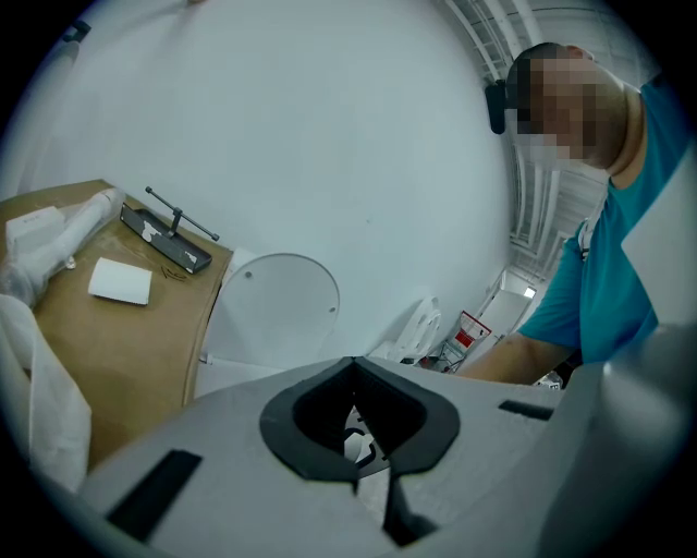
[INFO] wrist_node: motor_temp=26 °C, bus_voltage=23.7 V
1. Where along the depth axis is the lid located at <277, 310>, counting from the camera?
431 mm.
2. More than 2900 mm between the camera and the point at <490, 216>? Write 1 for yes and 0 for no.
0
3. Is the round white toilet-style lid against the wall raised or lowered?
Raised
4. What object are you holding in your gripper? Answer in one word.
Nothing
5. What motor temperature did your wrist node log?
26 °C
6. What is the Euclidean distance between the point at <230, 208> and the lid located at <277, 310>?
371 mm.
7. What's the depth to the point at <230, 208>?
451 mm.
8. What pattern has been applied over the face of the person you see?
Pixelated mosaic squares
